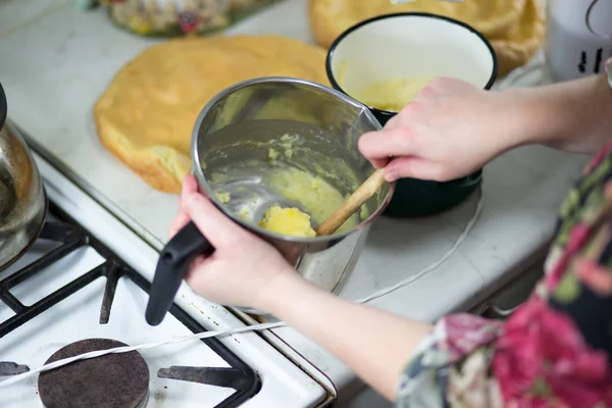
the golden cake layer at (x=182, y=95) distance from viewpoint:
1.233 meters.
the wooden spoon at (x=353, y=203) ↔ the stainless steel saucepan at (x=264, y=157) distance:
0.140 meters.
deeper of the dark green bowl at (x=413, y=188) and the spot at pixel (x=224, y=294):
The dark green bowl at (x=413, y=188).
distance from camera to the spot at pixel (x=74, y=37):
1.343 meters.
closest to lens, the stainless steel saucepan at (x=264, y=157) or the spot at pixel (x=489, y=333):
The spot at pixel (x=489, y=333).
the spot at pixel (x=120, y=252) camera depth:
1.104 meters.
